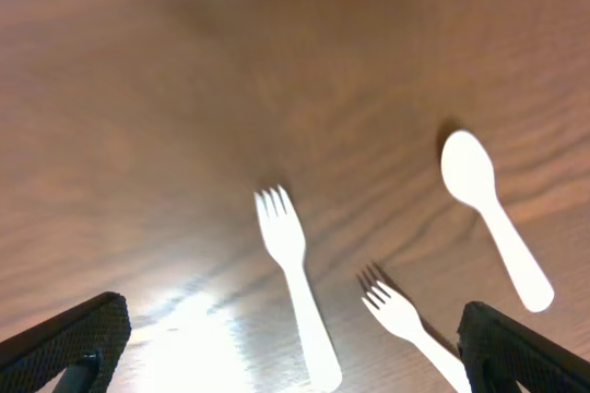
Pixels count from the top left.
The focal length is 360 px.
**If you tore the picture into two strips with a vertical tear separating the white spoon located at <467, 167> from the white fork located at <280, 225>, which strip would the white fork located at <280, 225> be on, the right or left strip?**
left

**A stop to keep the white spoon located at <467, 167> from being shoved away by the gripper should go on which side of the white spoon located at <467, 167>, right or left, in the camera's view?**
right

